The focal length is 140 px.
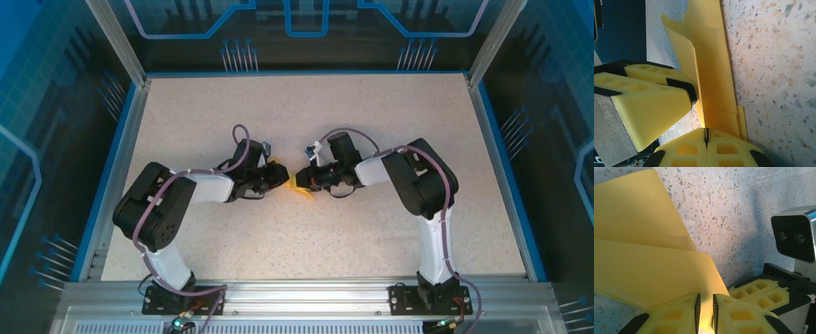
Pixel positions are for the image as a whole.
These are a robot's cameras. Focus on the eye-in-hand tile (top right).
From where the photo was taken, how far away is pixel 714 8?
0.089 m

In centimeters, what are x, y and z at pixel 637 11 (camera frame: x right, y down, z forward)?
(-25.2, -26.9, 49.6)

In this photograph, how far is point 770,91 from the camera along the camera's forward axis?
61mm

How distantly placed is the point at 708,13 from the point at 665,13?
6.08 inches

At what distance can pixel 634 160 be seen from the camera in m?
0.387

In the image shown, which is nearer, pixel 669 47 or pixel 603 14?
pixel 669 47

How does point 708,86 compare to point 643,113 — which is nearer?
point 643,113

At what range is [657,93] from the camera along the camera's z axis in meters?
0.075

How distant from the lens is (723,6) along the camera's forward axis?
86mm

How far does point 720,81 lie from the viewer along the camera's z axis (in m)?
0.090

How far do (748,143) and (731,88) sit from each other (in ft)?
0.104

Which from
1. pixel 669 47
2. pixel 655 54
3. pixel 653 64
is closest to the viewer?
pixel 653 64

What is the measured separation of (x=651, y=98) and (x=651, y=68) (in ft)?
0.167

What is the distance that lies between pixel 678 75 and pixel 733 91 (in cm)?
4.7

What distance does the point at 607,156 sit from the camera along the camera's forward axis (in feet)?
0.265

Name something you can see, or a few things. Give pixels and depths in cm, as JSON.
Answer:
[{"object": "paper", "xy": [712, 69], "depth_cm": 9.6}]

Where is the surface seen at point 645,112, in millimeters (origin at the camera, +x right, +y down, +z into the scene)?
(-32, 15, 71)

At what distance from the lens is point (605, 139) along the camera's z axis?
0.076 meters
